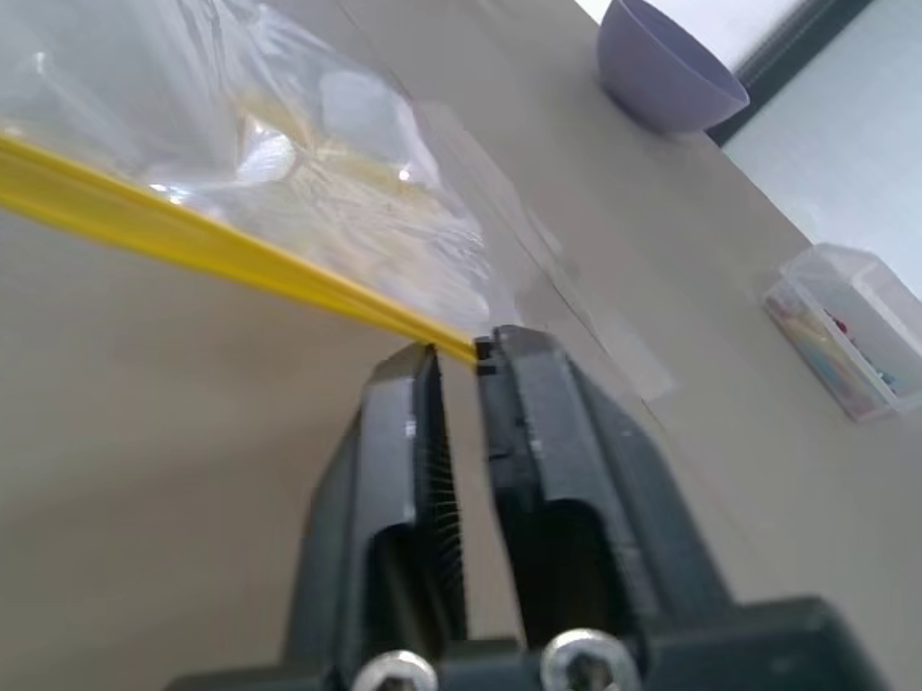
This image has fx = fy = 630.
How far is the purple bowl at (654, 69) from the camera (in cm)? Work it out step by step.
True span ≈ 12.1 cm
Opposite edges: (601, 27), (719, 121)
Apparent span = sqrt((719 - 601)^2 + (121 - 27)^2) = 151 px
Distance = focal length * true span / apparent span = 630 * 12.1 / 151 = 50.5 cm
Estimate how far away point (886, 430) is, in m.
0.371
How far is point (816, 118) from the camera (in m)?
0.756
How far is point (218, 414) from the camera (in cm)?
13.6
